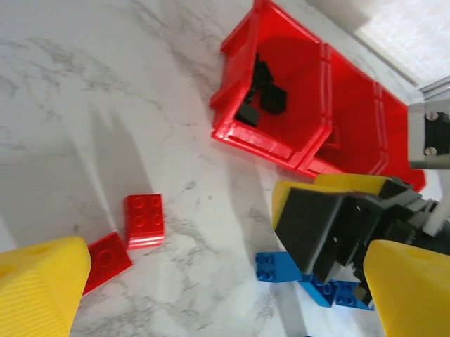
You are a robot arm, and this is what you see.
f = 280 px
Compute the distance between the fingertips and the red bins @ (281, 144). 24.6cm
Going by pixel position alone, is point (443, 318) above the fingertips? no
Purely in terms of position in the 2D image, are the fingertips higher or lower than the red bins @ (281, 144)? lower
